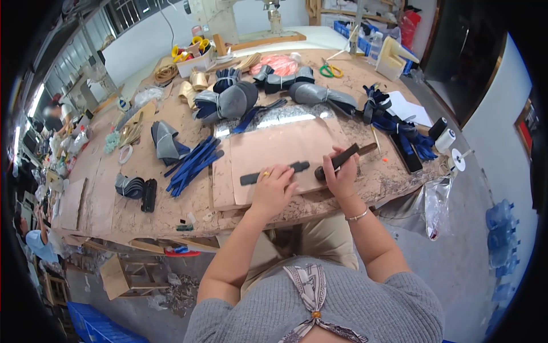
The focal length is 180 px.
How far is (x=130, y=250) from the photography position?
0.971 meters

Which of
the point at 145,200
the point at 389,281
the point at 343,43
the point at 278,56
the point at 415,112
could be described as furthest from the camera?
the point at 343,43

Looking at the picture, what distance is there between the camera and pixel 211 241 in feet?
2.307

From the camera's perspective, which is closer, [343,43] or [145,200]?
[145,200]

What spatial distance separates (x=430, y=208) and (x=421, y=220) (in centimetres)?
5.6

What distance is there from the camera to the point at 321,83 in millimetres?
636

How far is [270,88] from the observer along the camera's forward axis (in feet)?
1.937

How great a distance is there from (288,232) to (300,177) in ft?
1.585

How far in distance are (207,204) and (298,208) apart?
0.237 m

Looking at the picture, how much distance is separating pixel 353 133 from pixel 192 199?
0.525 meters

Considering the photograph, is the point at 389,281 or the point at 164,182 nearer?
the point at 389,281

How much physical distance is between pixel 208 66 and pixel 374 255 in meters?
0.955

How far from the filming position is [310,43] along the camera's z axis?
78.0cm

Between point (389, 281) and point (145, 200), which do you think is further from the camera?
point (145, 200)

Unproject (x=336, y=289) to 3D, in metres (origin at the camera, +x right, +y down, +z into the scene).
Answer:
(0.095, 0.186, 0.216)

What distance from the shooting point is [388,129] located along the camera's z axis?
49.7cm

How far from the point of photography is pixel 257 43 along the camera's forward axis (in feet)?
2.615

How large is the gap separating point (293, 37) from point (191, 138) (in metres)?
0.797

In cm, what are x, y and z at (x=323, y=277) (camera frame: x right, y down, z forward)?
(7.9, 18.0, 24.5)

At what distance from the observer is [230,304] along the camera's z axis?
9.22 inches

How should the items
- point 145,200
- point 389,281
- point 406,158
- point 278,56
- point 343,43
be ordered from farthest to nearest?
point 343,43
point 278,56
point 406,158
point 145,200
point 389,281

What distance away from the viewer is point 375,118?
498 millimetres

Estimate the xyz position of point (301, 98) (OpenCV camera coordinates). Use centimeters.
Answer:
(8.9, -23.9, 55.6)
